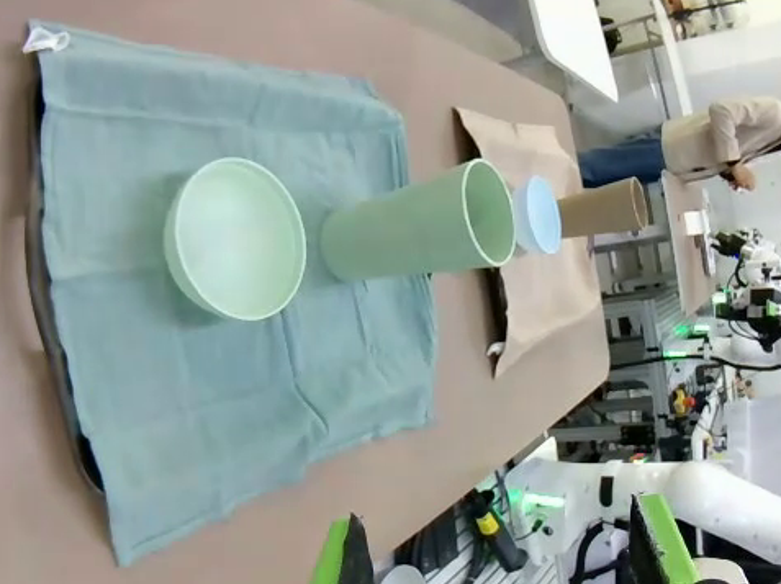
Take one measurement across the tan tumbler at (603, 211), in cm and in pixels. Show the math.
Real span ≈ 7.2 cm
Edges: (601, 187), (606, 231)
Span in pixels = √((606 - 601)² + (231 - 187)²) = 44 px
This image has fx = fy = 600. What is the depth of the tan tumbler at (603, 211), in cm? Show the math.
Depth = focal length × real span / span in pixels = 600 × 7.2 / 44 = 98.2 cm
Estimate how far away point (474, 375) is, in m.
0.746
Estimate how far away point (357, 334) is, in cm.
55.9
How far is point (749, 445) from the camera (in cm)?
253.1
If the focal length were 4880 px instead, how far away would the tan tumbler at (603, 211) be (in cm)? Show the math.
Depth = focal length × real span / span in pixels = 4880 × 7.2 / 44 = 798.5 cm
